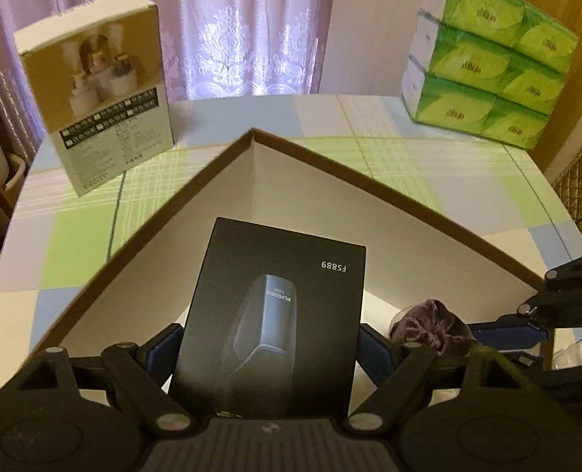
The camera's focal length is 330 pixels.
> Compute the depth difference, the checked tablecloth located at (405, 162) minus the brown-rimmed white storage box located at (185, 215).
20.8 cm
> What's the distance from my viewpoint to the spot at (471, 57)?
36.7 cm
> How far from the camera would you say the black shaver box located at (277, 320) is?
13.6 cm
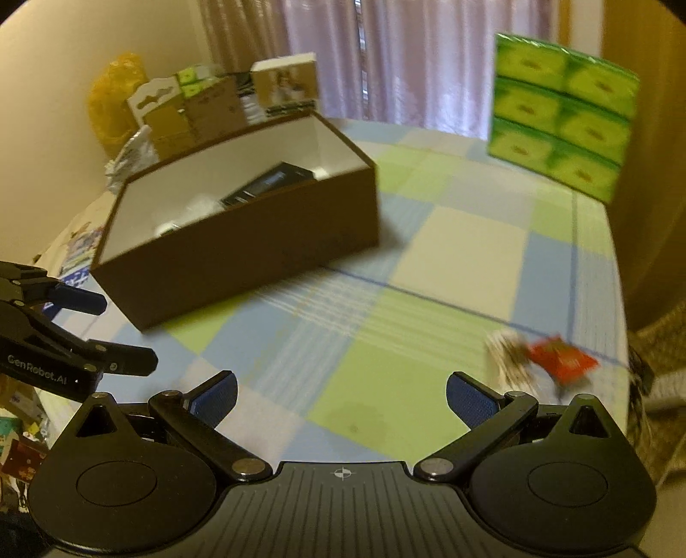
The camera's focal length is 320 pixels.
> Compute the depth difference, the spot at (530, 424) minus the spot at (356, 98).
-130.3 cm
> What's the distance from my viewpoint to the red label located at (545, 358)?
26.5 cm
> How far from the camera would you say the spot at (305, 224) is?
35.2 cm
